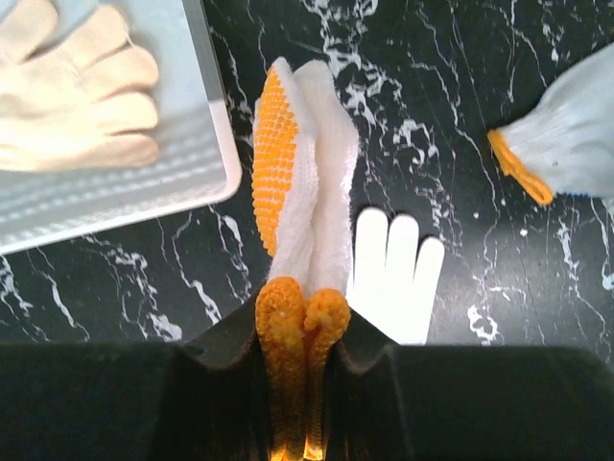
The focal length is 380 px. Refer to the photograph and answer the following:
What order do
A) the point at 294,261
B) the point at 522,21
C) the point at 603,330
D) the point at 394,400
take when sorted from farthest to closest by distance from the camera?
the point at 603,330 > the point at 522,21 > the point at 294,261 > the point at 394,400

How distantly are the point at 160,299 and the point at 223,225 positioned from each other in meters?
0.102

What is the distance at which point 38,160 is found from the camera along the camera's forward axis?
33.6cm

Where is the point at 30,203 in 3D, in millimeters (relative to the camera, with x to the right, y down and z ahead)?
(-258, -29, 356)

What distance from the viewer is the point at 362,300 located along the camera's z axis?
0.365m

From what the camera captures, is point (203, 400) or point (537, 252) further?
point (537, 252)

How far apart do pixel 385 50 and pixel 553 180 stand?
0.583ft

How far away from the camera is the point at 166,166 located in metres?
0.343

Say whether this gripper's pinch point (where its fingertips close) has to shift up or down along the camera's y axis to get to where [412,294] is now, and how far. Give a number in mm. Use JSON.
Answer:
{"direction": "down", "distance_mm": 39}

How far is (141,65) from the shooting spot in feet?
1.044

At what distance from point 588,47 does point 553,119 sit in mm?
67

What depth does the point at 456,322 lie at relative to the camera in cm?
37.4

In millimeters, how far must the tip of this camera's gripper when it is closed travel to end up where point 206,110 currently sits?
235

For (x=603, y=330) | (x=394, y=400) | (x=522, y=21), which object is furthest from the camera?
(x=603, y=330)

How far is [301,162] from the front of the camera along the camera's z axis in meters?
0.117

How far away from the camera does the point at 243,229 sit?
357 millimetres

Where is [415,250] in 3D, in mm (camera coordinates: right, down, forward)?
(109, 15, 353)

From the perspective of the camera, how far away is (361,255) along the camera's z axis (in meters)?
0.355

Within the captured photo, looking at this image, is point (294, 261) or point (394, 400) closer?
point (394, 400)

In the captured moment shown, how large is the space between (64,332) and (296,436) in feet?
1.258

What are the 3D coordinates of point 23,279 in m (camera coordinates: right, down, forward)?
(-0.280, 0.047, 0.377)

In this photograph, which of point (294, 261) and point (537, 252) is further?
point (537, 252)

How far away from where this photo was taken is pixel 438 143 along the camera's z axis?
13.13 inches

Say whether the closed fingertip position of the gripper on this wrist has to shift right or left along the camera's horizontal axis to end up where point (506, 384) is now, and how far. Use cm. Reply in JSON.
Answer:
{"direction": "right", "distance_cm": 1.8}

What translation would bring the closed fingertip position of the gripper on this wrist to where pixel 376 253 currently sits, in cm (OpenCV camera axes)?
(7.3, -0.1, 20.4)

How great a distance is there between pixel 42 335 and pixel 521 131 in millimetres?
504

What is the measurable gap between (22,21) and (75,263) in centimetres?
21.6
